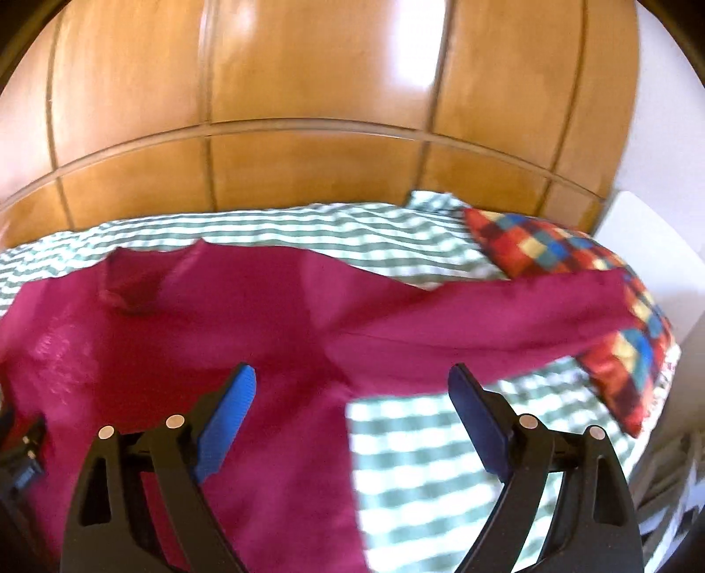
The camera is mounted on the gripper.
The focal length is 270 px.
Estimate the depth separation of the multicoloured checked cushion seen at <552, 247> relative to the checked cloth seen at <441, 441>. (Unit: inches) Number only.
6.1
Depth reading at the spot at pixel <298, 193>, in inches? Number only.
18.2
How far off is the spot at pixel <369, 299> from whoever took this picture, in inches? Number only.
10.3
